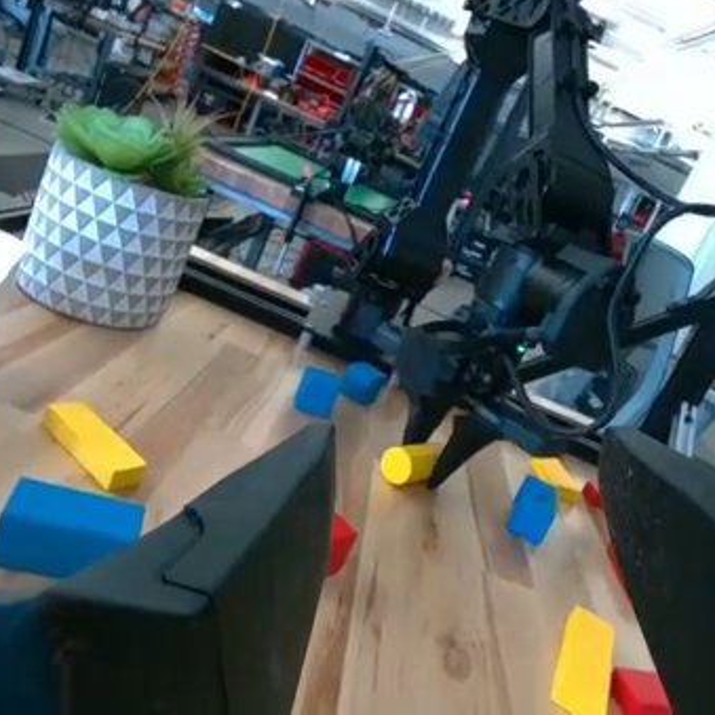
Q1. Seen from the wrist camera, if the arm fetches the red block at pixel (x=635, y=684) and brings it back to the gripper's starting point, is the trip out a move to the left?
A1. No.

Q2. If the arm is centered on the small blue block at pixel (x=64, y=526) and needs to be centered on the red block at pixel (x=635, y=684), does it move left or right in the camera view?
A2. Right.

Q3. A scan reads the image's pixels row by row starting from the top. Which does it reach first, the red block at pixel (x=635, y=684) or the small blue block at pixel (x=64, y=526)?
A3. The small blue block.

Q4. In the camera's view, shifting the gripper which way, left or right, would widen the sideways gap to the small blue block at pixel (x=64, y=526)?
A4. Right.

